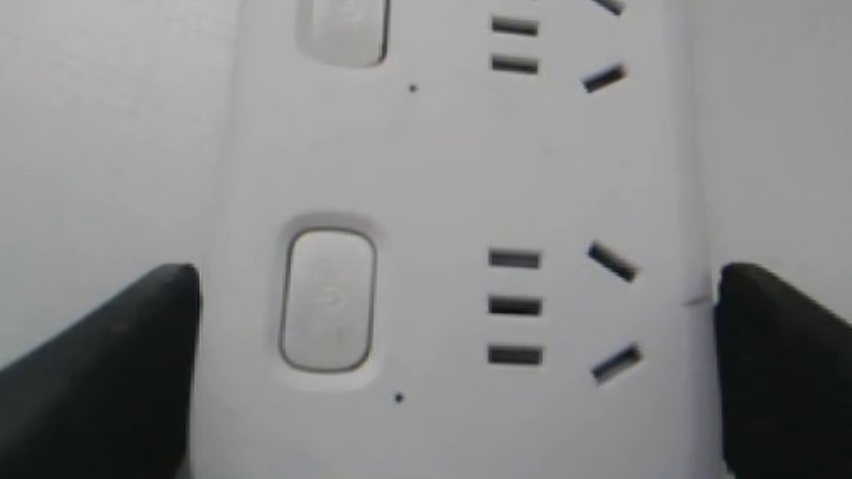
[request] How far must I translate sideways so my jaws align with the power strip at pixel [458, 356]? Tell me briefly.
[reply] Something like 1 millimeter left.
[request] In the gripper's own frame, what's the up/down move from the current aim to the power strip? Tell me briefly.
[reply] It's 7 millimeters up.
